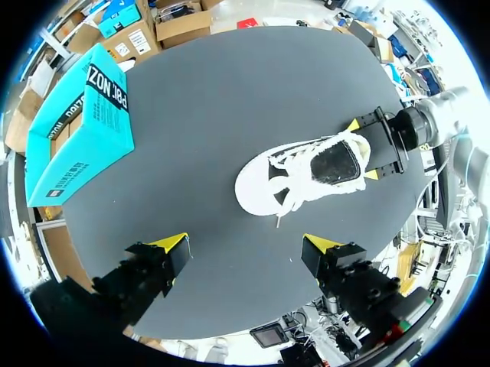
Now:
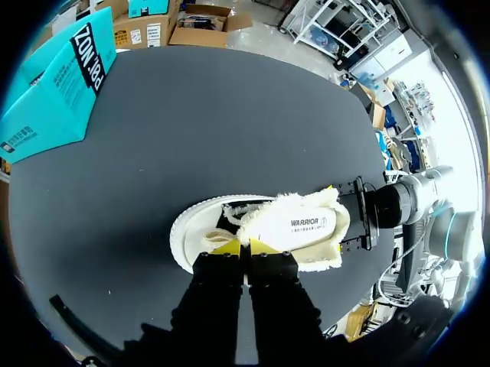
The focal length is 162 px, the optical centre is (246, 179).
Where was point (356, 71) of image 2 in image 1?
[350, 6]
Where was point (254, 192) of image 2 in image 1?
[287, 142]
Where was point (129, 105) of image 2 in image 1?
[163, 107]
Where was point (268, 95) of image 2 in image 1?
[274, 61]
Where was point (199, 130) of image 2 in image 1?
[230, 107]
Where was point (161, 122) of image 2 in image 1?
[197, 111]
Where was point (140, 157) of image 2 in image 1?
[192, 142]
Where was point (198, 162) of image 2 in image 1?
[239, 131]
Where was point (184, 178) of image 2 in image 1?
[232, 146]
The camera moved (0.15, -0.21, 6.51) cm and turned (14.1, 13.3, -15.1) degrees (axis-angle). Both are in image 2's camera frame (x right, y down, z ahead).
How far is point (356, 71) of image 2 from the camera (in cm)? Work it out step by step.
Match in image 1: (350, 6)
Lens distortion: too large to triangulate
Estimated depth ≈ 230.7 cm
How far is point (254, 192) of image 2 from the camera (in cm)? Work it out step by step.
Match in image 1: (287, 142)
Lens distortion: small
With the camera's turn undone = (287, 142) rotated by (-14.1, -13.3, 15.1) degrees = (251, 189)
Parallax in x = 251 - 254 = -3 px, too small to triangulate
Estimated depth ≈ 22.9 cm
